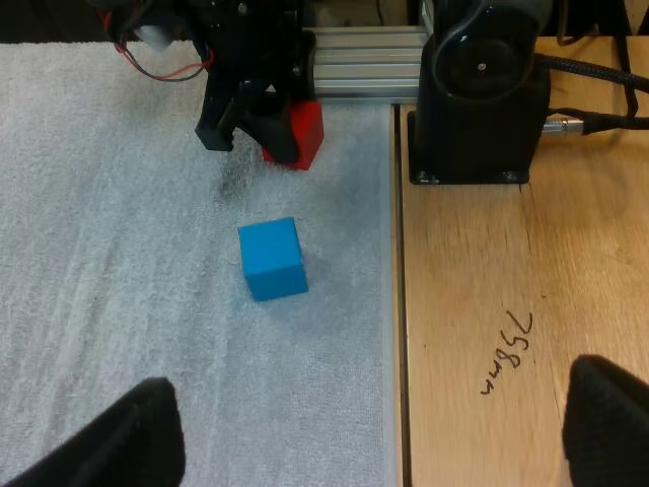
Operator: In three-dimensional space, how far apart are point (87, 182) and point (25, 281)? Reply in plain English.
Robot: Approximately 9.6cm.
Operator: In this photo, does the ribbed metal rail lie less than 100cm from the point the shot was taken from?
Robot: yes
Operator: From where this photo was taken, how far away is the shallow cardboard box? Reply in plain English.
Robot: I can't spot any shallow cardboard box.
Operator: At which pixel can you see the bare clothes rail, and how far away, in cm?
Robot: No bare clothes rail in view, so I can't say.
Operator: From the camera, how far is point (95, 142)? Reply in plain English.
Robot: It's 52.8cm away.
